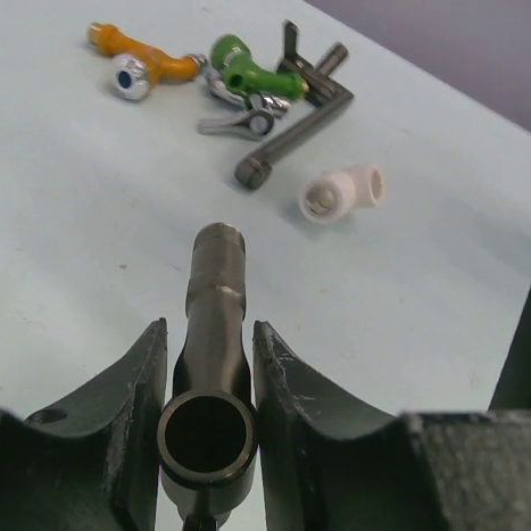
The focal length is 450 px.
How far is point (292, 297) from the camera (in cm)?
31.6
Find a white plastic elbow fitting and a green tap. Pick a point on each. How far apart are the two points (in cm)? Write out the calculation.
White plastic elbow fitting: pixel (339, 192), depth: about 34.3 cm
Green tap: pixel (245, 79), depth: about 40.5 cm
Offset in the image plane: about 13.5 cm
Depth offset = 40.5 - 34.3 = 6.2 cm
Distance = sqrt(offset in the image plane^2 + depth offset^2) = sqrt(13.5^2 + 6.2^2) = 14.9 cm
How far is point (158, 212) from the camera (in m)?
0.332
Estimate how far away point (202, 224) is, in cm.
33.5
